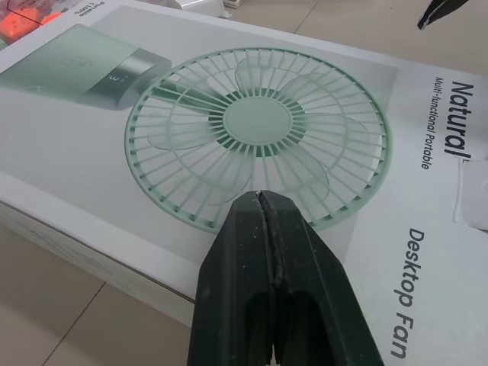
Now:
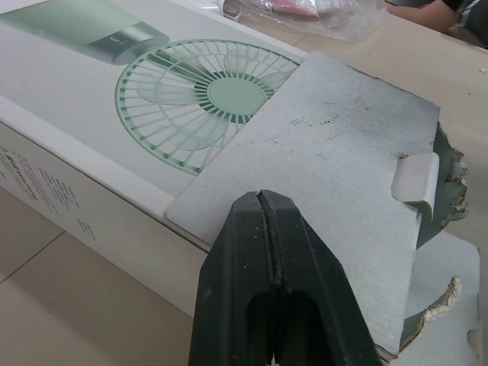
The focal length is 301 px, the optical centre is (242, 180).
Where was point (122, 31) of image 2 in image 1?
[120, 66]
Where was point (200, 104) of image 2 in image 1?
[219, 141]
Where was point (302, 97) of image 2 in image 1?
[331, 106]
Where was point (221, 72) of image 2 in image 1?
[235, 93]
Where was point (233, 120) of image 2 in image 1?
[259, 154]
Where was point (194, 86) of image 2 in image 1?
[208, 118]
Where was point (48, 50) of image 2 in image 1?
[48, 109]
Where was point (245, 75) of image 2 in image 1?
[263, 90]
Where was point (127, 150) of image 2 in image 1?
[149, 219]
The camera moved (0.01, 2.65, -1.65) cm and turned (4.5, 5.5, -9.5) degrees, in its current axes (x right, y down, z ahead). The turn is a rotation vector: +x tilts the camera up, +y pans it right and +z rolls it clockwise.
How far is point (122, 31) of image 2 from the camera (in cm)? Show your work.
Same point in image 1: (120, 66)
Lens distortion: small
Without the rotation = (120, 66) rotated by (-4.5, -5.5, 9.5) degrees = (108, 67)
Shift in y = 67 − 31 = 36 px
Pixels from centre = 67 − 180 = -113 px
Depth = (focal length × move down − pixels from centre × move ahead) ÷ shift = (301 × 2.65 − (-113) × (-1.65)) ÷ 36 = (797.65 − 186.45) ÷ 36 = 611.2 ÷ 36 = 17.0 cm
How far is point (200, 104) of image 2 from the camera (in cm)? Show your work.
Same point in image 1: (219, 141)
Lens distortion: small
Without the rotation = (219, 141) rotated by (-4.5, -5.5, 9.5) degrees = (195, 159)
Shift in y = 159 − 104 = 55 px
Pixels from centre = 159 − 180 = -21 px
Depth = (focal length × move down − pixels from centre × move ahead) ÷ shift = (301 × 2.65 − (-21) × (-1.65)) ÷ 55 = (797.65 − 34.65) ÷ 55 = 763 ÷ 55 = 13.9 cm
